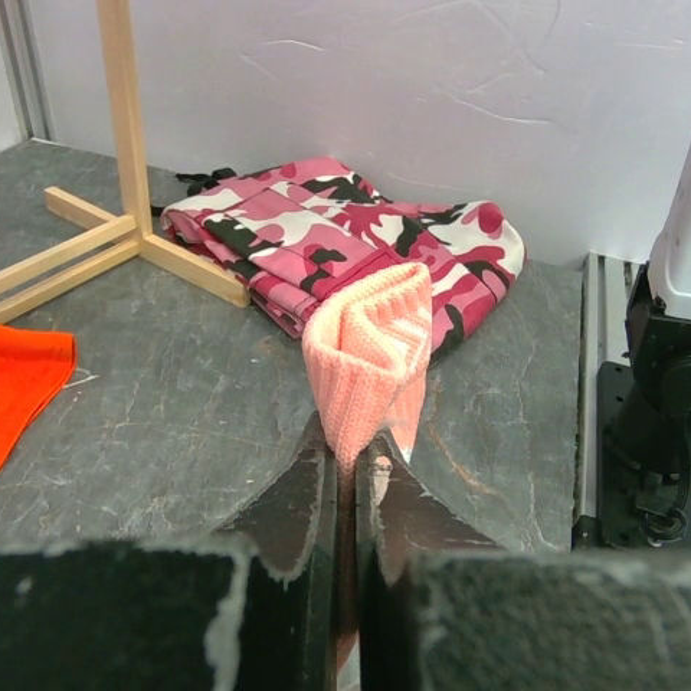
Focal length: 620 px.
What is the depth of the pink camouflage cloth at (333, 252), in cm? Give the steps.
Physical size ≈ 32.5 cm
Edges: (167, 206), (500, 299)
Size in the image = √((500 - 167)² + (299 - 206)²) = 346 px
Depth = focal length · physical size / size in the image = 620 · 32.5 / 346 = 58.2 cm
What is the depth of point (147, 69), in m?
0.737
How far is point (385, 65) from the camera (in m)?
0.660
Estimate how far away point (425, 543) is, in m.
0.075
